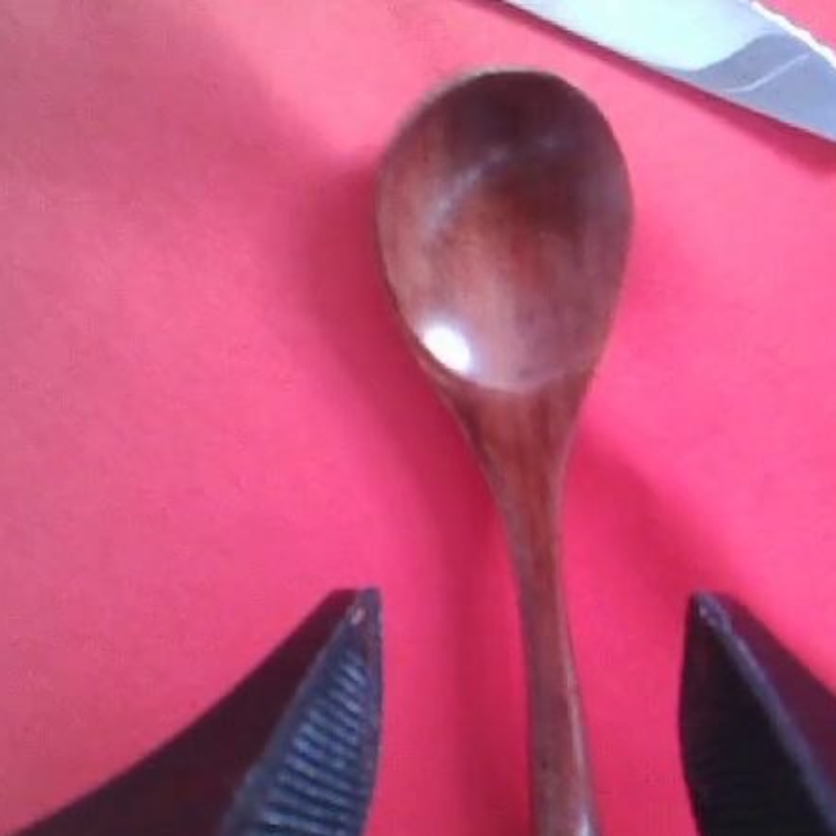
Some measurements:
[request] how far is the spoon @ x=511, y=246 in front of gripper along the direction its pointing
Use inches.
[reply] 1.9 in
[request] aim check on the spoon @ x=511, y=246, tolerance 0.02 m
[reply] no
